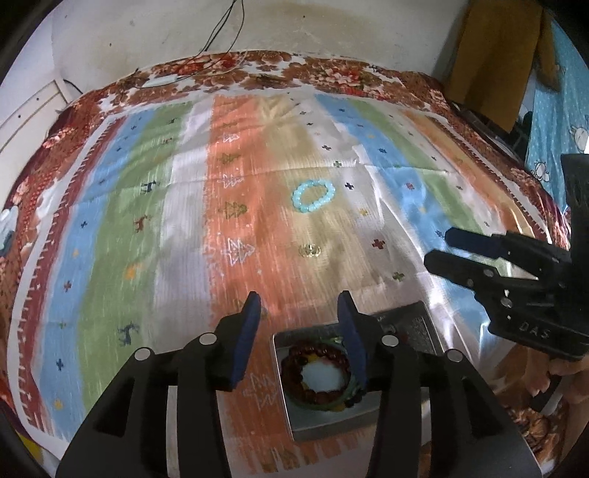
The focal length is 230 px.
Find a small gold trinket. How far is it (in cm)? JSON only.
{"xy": [309, 251], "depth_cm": 28.6}
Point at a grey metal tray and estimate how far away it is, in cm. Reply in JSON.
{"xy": [331, 428], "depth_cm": 16.2}
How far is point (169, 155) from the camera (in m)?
0.37
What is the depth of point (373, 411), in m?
0.17
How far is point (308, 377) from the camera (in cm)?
19.6
